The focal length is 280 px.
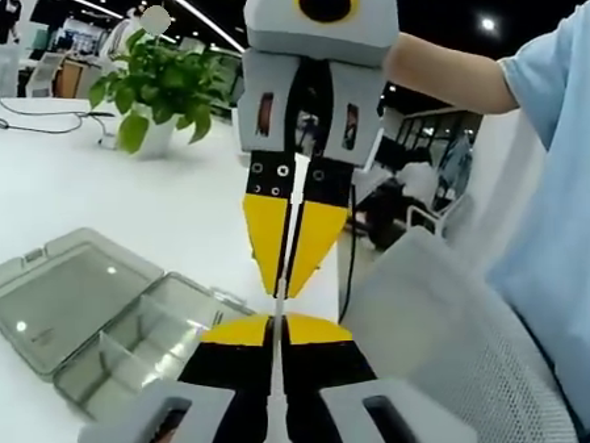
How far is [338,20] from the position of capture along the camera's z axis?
0.10m

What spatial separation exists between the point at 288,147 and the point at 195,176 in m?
0.55

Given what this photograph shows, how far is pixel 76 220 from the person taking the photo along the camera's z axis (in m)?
0.28

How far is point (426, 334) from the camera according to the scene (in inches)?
10.42

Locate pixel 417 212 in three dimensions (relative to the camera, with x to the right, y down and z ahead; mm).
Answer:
(1151, -65, 2434)

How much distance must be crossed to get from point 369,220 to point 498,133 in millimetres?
1637

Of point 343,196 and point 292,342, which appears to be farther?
point 343,196

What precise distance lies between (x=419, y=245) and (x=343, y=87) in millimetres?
290

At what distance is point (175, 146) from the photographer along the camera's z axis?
2.593 feet

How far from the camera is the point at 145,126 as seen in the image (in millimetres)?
518

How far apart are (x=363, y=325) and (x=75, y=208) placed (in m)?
0.42

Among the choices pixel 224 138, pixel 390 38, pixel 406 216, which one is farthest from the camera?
pixel 406 216

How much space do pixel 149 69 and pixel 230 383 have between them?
2.150ft

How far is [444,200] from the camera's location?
2.53 meters

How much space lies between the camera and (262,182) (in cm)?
12.6

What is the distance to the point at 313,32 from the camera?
10.9 centimetres

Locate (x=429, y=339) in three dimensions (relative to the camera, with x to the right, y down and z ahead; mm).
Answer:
(147, 132, 259)

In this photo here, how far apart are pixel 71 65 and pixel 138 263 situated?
410.7 centimetres

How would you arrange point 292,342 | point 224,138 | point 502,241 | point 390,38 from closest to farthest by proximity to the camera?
point 292,342
point 390,38
point 224,138
point 502,241

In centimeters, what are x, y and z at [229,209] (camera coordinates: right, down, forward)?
(-13.0, -2.3, 53.8)

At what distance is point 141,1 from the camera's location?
3.13m

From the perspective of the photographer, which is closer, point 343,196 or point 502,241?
point 343,196

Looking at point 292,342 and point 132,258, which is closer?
point 292,342
